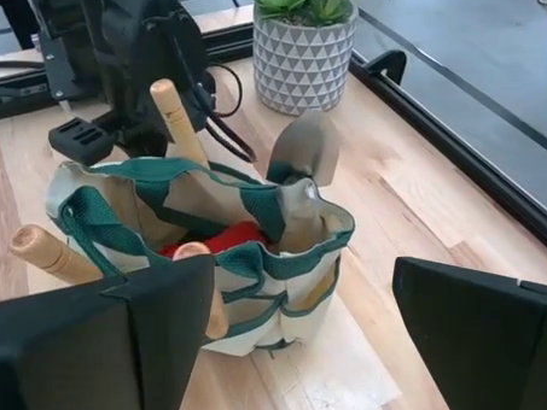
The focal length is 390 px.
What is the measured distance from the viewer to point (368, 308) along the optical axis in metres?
0.36

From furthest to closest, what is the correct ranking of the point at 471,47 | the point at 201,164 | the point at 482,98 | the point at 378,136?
the point at 471,47
the point at 482,98
the point at 378,136
the point at 201,164

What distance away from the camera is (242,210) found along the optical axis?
0.31m

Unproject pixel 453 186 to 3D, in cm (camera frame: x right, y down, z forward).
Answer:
(21.2, -2.2, 46.4)

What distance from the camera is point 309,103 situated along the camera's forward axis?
52.7cm

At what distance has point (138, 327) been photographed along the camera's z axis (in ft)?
0.21

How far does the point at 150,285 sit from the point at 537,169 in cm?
208.5

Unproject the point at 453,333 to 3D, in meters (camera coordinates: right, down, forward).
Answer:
(0.039, 0.028, 0.085)

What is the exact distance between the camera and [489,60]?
235.7 cm

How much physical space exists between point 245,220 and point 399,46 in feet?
8.15

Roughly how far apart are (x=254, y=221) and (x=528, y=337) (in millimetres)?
257

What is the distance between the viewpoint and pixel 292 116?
545 mm

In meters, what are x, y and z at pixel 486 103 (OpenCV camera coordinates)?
(1.120, -0.538, 2.070)

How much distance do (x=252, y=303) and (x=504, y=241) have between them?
30.5 centimetres

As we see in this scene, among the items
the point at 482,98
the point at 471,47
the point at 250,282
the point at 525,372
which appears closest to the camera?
the point at 525,372

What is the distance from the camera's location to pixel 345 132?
0.53 meters

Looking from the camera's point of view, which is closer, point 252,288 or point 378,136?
point 252,288

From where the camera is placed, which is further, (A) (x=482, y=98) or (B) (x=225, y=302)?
(A) (x=482, y=98)

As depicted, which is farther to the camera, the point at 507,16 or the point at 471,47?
the point at 507,16

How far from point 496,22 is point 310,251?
3.15 m

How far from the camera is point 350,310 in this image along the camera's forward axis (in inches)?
14.17

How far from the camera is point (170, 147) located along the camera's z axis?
0.31 metres

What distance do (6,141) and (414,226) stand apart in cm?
51.5
